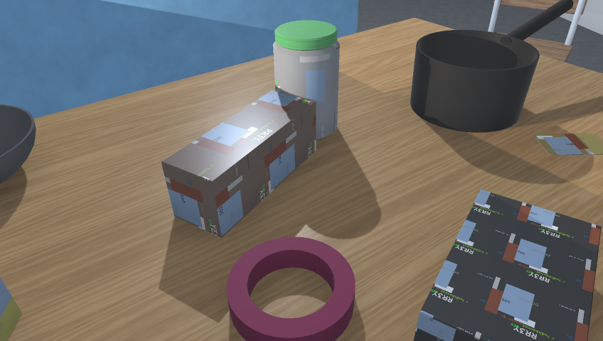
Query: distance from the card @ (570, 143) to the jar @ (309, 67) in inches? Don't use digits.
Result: fifteen inches
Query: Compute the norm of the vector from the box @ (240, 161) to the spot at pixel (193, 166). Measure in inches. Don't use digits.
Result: two inches
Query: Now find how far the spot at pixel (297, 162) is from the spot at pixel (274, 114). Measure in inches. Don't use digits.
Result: three inches
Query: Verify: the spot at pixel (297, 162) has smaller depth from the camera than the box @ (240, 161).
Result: no
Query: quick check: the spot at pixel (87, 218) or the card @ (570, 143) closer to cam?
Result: the spot at pixel (87, 218)
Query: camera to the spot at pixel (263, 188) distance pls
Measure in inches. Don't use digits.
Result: twenty inches
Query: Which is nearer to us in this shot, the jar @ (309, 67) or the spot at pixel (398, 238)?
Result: the spot at pixel (398, 238)
